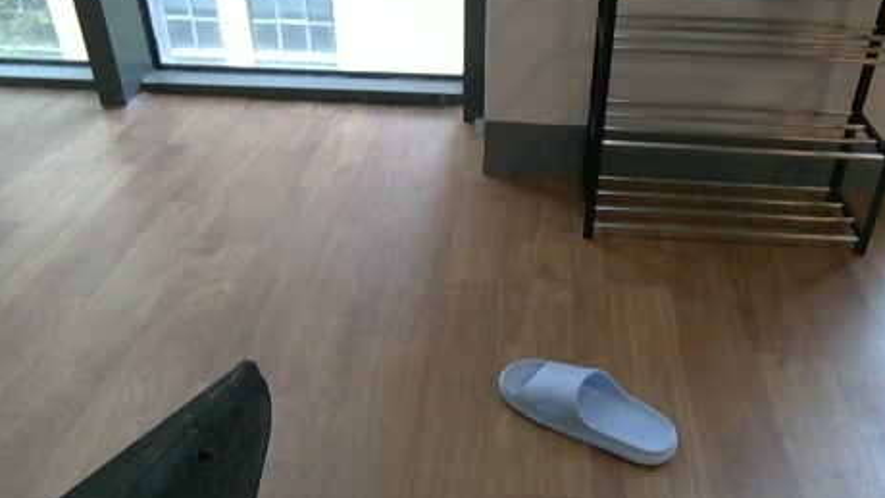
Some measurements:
[request] Longest visible extent of the pale blue slipper @ x=576, y=400? Roughly is fine.
[reply] 21 cm
[request] In the real world, how wide is the pale blue slipper @ x=576, y=400? Roughly is fine.
[reply] 8 cm
[request] From this vantage point, how far off is the pale blue slipper @ x=576, y=400? Roughly is fine.
[reply] 82 cm
